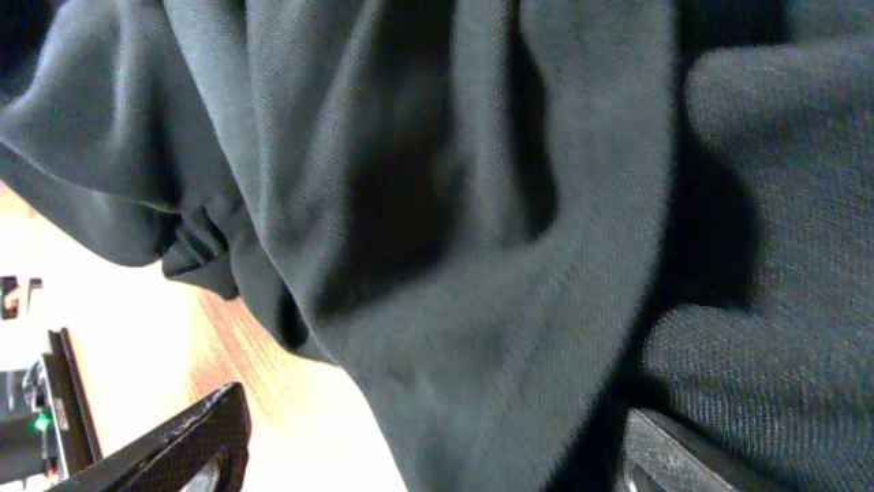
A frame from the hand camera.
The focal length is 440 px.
Input: Figure out the distance from the fingertips to the black garment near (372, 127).
Output: 61 millimeters
